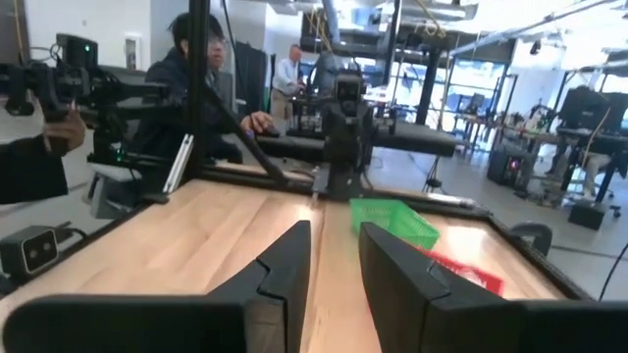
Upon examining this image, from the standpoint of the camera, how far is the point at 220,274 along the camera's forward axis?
1.420ft

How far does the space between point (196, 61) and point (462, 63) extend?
4.975 meters

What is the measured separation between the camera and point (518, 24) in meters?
4.443

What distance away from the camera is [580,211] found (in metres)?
3.498

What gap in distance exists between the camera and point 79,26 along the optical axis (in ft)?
13.575

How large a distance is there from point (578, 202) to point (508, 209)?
79.1 centimetres

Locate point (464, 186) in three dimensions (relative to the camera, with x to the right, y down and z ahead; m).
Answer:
(2.078, 0.116, 4.323)

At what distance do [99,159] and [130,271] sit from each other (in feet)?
1.701

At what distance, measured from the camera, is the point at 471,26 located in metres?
4.579

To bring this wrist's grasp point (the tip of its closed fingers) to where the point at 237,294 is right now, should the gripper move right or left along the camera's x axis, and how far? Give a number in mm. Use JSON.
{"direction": "left", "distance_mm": 24}

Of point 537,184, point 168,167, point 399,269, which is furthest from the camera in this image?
point 537,184

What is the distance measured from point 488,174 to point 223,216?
5.105 meters

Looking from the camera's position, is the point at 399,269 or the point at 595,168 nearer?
the point at 399,269

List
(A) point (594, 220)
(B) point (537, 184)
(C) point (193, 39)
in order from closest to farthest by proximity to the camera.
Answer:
(C) point (193, 39) < (A) point (594, 220) < (B) point (537, 184)

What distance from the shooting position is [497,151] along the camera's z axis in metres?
4.642

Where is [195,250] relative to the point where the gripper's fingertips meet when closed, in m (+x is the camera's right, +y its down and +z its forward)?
(-0.186, 0.091, 0.372)

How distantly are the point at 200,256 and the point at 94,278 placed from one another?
0.427 ft

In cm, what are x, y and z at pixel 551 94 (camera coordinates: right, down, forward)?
(341.9, -119.1, 449.5)

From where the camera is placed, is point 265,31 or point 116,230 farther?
point 265,31

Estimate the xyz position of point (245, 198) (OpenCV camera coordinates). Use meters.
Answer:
(-0.147, 0.045, 0.710)

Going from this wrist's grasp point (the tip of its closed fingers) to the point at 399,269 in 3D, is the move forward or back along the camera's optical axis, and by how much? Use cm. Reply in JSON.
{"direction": "back", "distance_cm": 3.6}

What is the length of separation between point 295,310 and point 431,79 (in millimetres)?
1531

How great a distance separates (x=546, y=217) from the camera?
3552 mm

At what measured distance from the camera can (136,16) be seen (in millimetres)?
4304

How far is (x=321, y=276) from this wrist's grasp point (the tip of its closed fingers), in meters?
0.370

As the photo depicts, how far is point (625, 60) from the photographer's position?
4.057 m

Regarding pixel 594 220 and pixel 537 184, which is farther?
pixel 537 184
